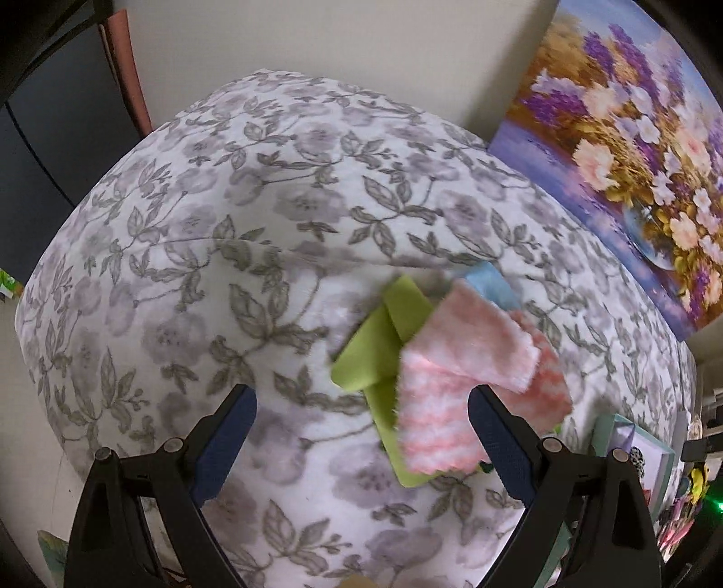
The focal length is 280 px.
What's the camera's distance to point (186, 456)?
[A] 3.6 inches
[B] 2.5 inches
[C] 1.7 inches
[D] 5.4 inches
[B] 2.5 inches
depth from camera for point (368, 271)
[A] 14.5 inches
[B] 22.3 inches
[C] 34.2 inches
[D] 9.4 inches
[D] 9.4 inches
Is point (237, 261) more distant from the camera than 16 inches?
[A] No
[B] Yes
[A] No
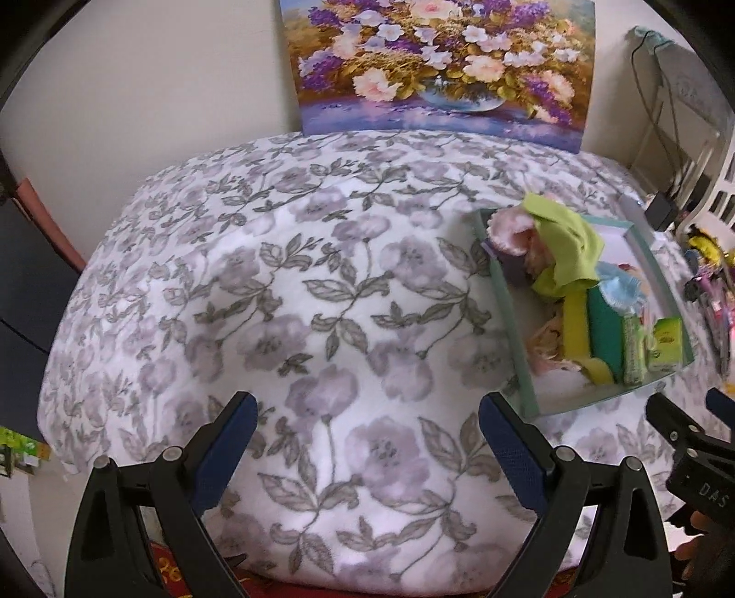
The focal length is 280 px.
What's the camera's distance to point (314, 160)?
[A] 25.2 inches
[B] 16.6 inches
[B] 16.6 inches
depth from camera for point (566, 417)
[A] 4.2 inches
[B] 14.8 inches
[C] 2.2 inches
[D] 7.9 inches
[D] 7.9 inches
Is point (483, 491) more distant from the camera than 9.8 inches?
[A] Yes
[B] No
[B] No
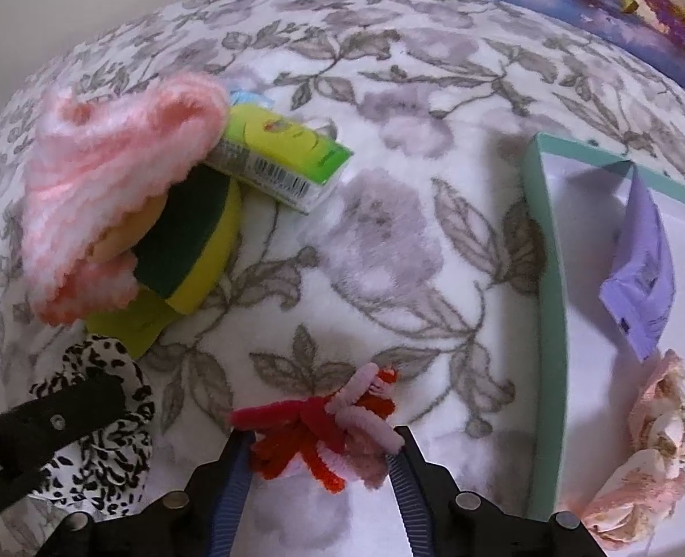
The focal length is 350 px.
What's the camera's distance to point (395, 168)?
[A] 14.5 inches
[B] 7.0 inches
[B] 7.0 inches
depth from camera for point (239, 438)
[A] 2.4 inches
[B] 3.8 inches
[B] 3.8 inches
Is point (370, 69) more distant from the camera than 5 inches?
[A] No
[B] Yes
[B] Yes
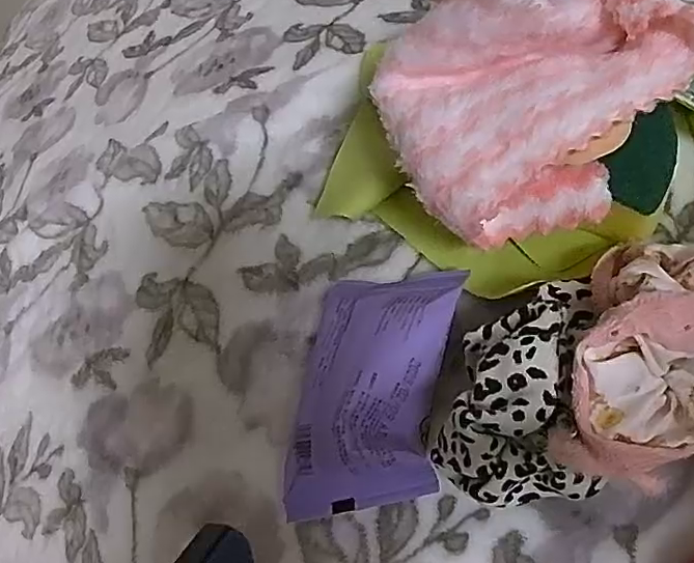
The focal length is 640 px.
What's the camera's distance to point (693, 181)?
[A] 9.6 inches
[B] 36.4 inches
[C] 18.7 inches
[A] 9.6 inches
depth from camera for point (368, 75)
[A] 88.1 inches
[B] 12.1 inches
[C] 45.5 inches
[D] 23.5 inches
[B] 12.1 inches
Is point (249, 392) more distant from the camera than 20 inches?
[A] Yes
[B] No
[B] No
